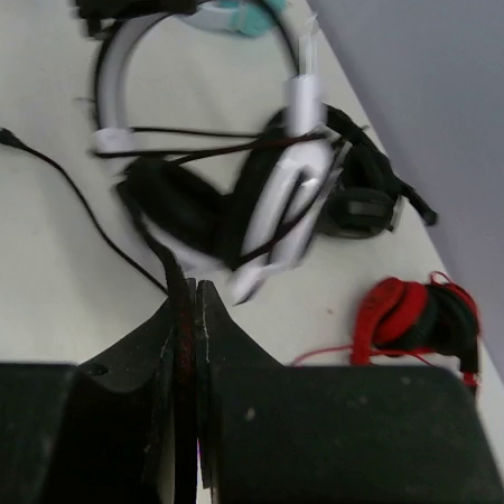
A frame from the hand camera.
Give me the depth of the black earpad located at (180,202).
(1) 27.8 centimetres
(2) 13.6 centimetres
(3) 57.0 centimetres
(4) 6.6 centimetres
1
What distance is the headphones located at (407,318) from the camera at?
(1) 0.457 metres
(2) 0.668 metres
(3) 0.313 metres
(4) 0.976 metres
1
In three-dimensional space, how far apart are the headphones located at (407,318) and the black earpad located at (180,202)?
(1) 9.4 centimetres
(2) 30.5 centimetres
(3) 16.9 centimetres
2
